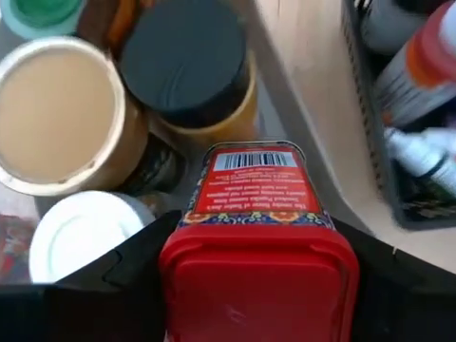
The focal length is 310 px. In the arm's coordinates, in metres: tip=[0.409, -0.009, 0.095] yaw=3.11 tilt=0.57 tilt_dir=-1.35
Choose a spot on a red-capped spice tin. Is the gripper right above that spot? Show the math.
Red-capped spice tin: at (258, 261)
Going straight down, the gripper lands at: (246, 227)
Offset right in the picture ≈ 0.006 m
Offset up in the picture ≈ -0.009 m
Picture right, in the arm's axes = (cos(yaw), sin(yaw)) = (cos(3.11), sin(3.11)) = (-1.000, 0.032)
Picture up, in the arm's axes = (-sin(yaw), cos(yaw)) = (-0.032, -1.000)
Move = offset right × picture right + offset up × picture up = 0.006 × (-1.000, 0.032) + (-0.009) × (-0.032, -1.000) = (-0.006, 0.009) m
Target = tip + move = (0.409, -0.009) + (-0.006, 0.009) = (0.403, 0.000) m
Distance to move = √((-0.006)² + 0.009²) = 0.011 m
Lined up (within 0.02 m)? 0.011 < 0.02, so yes
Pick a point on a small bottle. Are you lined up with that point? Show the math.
Small bottle: at (423, 160)
Going straight down, the gripper lands at: (246, 227)
Offset right in the picture ≈ 0.091 m
Offset up in the picture ≈ 0.036 m
Picture right, in the arm's axes = (cos(yaw), sin(yaw)) = (cos(3.11), sin(3.11)) = (-1.000, 0.032)
Picture up, in the arm's axes = (-sin(yaw), cos(yaw)) = (-0.032, -1.000)
Move = offset right × picture right + offset up × picture up = 0.091 × (-1.000, 0.032) + 0.036 × (-0.032, -1.000) = (-0.092, -0.033) m
Target = tip + move = (0.409, -0.009) + (-0.092, -0.033) = (0.317, -0.042) m
Distance to move = √((-0.092)² + (-0.033)²) = 0.098 m
Lined up (within 0.02 m)? 0.098 ≥ 0.02, so no
